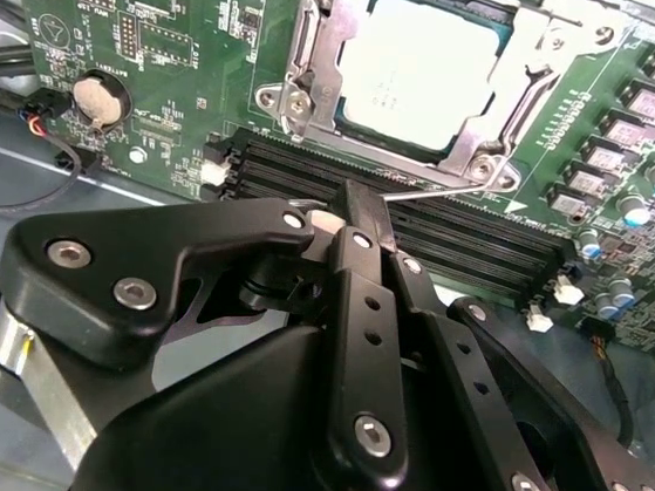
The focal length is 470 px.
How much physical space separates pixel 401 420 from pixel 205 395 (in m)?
0.029

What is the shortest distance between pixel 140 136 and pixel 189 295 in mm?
126

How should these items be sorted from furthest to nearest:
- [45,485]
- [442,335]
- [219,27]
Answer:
1. [219,27]
2. [45,485]
3. [442,335]

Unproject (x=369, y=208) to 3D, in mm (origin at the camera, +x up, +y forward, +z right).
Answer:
(12, 147, 13)

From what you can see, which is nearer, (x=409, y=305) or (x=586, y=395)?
(x=409, y=305)

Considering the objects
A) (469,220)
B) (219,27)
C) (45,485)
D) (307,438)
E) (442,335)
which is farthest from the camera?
(469,220)

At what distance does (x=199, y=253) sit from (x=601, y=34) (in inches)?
5.18

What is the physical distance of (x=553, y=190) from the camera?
174mm

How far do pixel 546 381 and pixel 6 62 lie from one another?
23.9 centimetres

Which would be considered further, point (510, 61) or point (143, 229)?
point (510, 61)

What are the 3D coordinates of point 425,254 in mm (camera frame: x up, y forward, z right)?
(-4, 208, 44)

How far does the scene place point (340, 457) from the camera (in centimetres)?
6.2

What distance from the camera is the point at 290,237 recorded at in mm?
110

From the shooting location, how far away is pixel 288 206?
12.2 centimetres

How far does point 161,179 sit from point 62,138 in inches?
1.91

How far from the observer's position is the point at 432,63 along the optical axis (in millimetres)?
145

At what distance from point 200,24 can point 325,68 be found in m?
0.047

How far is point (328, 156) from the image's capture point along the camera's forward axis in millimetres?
186

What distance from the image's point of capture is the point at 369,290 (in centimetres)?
9.9

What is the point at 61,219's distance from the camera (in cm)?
8.0

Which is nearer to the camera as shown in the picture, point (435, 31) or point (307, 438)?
point (307, 438)

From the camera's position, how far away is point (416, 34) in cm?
14.1

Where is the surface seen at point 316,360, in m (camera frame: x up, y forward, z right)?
(-0.021, 0.084, -0.002)
